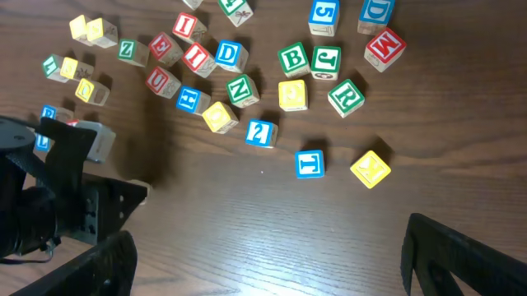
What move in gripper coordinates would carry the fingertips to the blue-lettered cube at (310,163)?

2.1 inches to the right, 2.8 inches down, 7.6 inches forward.

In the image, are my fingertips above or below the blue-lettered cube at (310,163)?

Below.

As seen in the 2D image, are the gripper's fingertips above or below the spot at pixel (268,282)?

Above.

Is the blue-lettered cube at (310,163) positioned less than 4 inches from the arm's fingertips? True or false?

False.

